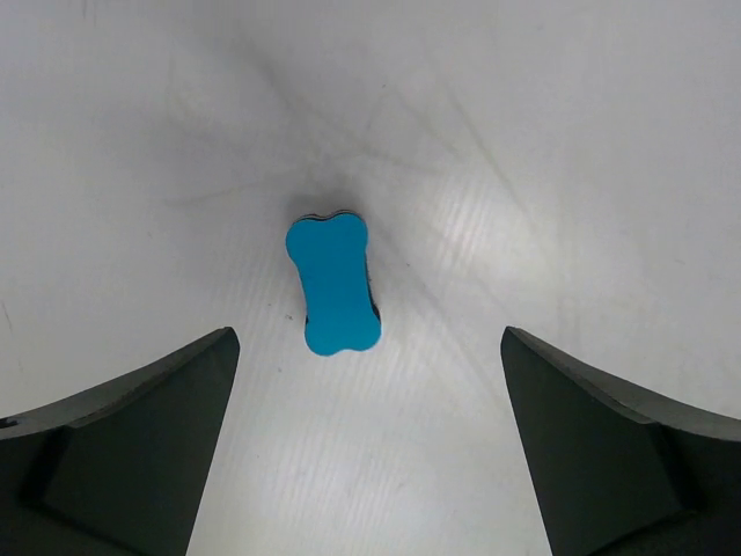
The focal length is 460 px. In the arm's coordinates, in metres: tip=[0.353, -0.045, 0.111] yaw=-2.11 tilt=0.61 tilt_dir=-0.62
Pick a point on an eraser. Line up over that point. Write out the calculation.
Eraser: pixel (334, 286)
Going straight down, the gripper lands at: (361, 275)
Gap right in the image ≈ -0.013 m
Gap up in the image ≈ -0.005 m
Image right, in the arm's axes = (cos(yaw), sin(yaw)) = (cos(-2.11), sin(-2.11)) = (-0.513, -0.858)
Image up, in the arm's axes = (-sin(yaw), cos(yaw)) = (0.858, -0.513)
Move = gap right · image right + gap up · image up = -0.013 · (-0.513, -0.858) + (-0.005) · (0.858, -0.513) = (0.002, 0.014) m
New position = tip + move = (0.353, -0.045) + (0.002, 0.014) = (0.355, -0.031) m
Distance to move = √(0.002² + 0.014²) = 0.014 m
Already lined up (within 0.02 m)? 0.014 < 0.02, so yes
